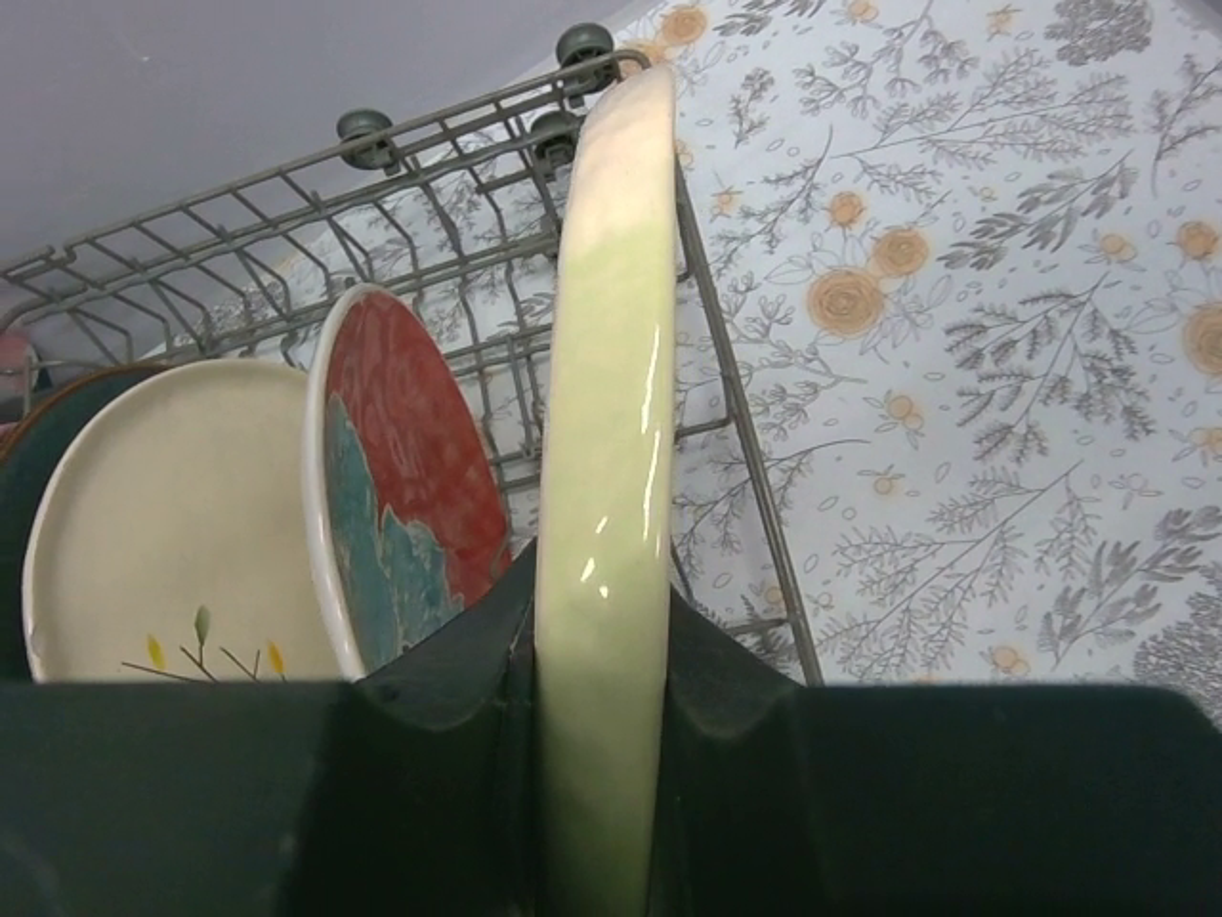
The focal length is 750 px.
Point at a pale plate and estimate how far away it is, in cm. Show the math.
Location: (611, 327)
Opposite edges: (541, 489), (671, 494)
Size in the image = √((671 − 541)² + (494 − 489)²) = 130 px
Real size ≈ 1.5 cm
Depth = focal length × real size ÷ size in the image = 750 × 1.5 ÷ 130 = 8.7 cm
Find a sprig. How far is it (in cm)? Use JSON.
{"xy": [203, 625], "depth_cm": 27.7}
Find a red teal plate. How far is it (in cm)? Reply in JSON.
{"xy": [409, 478], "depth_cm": 31.7}
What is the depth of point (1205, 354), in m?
0.363
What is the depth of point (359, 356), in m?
0.263
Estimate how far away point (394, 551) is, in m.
0.288
